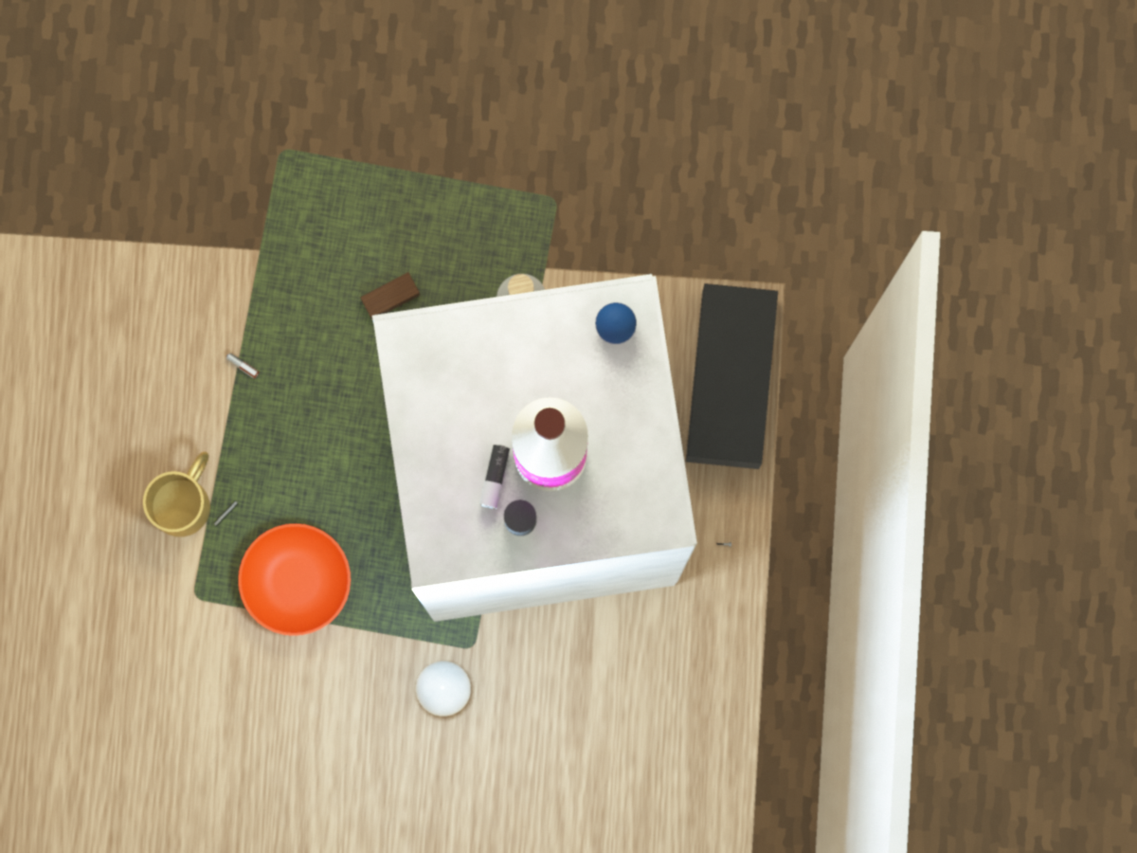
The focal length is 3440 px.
Measure the cylinder at (520, 517) to the ball at (442, 688), straight line. Use feet.
2.1
Of the two, the spot at (412, 119) and the bottle at (550, 444), which one is farther back?
spot at (412, 119)
what depth is the cylinder at (520, 517) at
Use feet.
11.7
Depth order question: does the spot at (197, 164) come after the ball at (442, 688) going away from the camera?
Yes
How far is the bowl at (294, 579) beyond the spot at (531, 462) as seen from the camera (feet)?
2.7
Say which is nearer to the lens: the spot at (424, 428) or the spot at (1055, 154).
spot at (424, 428)
How far away does the spot at (196, 56) sit from the point where this was shot (feet)?
16.5
Distance from the bottle at (550, 444) to the bowl at (294, 579) (feet)?
3.1
